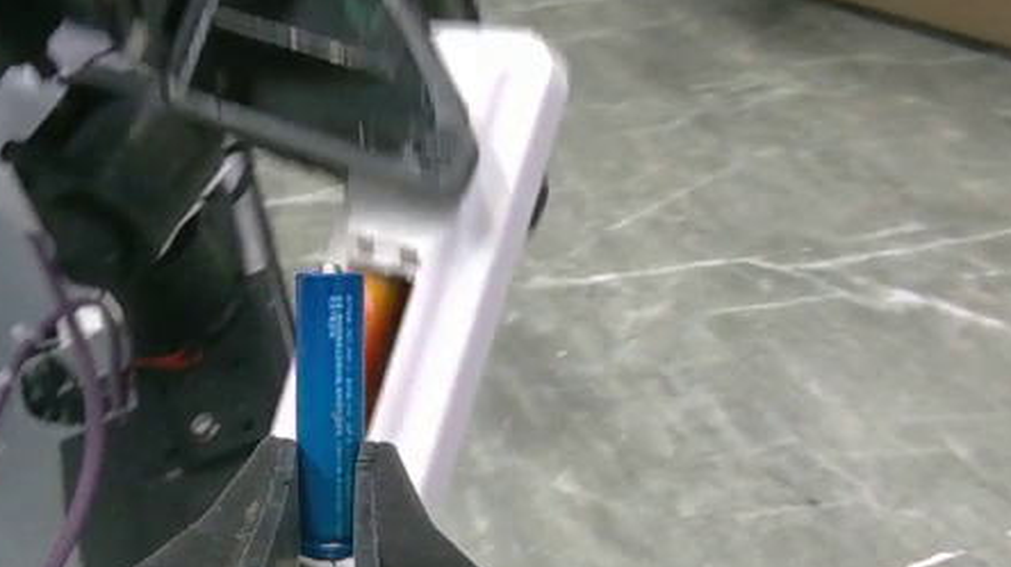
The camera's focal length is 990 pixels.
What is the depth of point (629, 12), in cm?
61.1
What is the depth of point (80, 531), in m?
0.467
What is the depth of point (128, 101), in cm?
43.3
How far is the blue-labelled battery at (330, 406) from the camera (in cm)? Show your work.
Actual size: about 4.1 cm
Endpoints: (328, 271), (334, 561)
Apparent size = sqrt((334 - 328)^2 + (561 - 271)^2) = 290 px
Depth = focal length * actual size / apparent size = 990 * 4.1 / 290 = 14.0 cm
